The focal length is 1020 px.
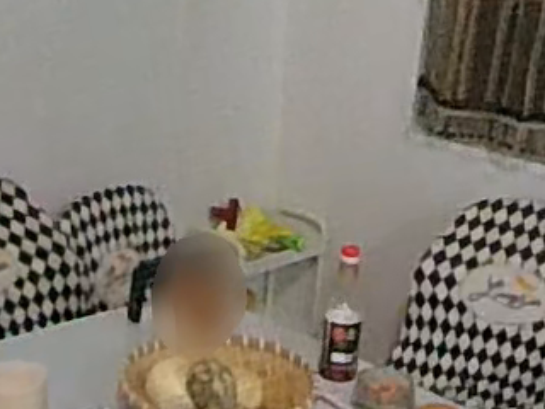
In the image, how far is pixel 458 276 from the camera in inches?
90.46

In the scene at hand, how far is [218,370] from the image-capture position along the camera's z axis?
1.534m

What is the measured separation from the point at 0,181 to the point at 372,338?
3.299 feet

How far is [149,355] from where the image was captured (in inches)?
61.57

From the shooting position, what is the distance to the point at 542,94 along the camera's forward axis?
2.303 metres

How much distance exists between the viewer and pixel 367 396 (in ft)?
5.253

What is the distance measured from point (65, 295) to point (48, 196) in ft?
0.703

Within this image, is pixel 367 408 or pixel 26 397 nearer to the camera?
pixel 26 397

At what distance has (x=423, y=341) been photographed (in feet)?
7.538

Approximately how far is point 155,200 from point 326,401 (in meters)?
1.040

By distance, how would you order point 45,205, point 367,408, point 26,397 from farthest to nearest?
1. point 45,205
2. point 367,408
3. point 26,397

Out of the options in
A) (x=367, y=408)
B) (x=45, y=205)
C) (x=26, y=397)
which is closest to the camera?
(x=26, y=397)

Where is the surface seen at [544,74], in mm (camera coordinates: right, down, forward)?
(614, -294, 2293)

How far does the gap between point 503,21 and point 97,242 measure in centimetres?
105.3

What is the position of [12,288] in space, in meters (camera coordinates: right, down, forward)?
(-0.519, 0.169, 2.059)

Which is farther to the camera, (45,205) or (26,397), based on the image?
(45,205)

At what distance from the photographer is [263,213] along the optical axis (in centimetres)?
266.1

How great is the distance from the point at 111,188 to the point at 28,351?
1.003m

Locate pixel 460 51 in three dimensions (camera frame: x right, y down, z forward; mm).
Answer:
(446, -360, 2413)

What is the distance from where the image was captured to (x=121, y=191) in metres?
2.401

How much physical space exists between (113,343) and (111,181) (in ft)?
2.892

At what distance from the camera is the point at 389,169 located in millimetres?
2594
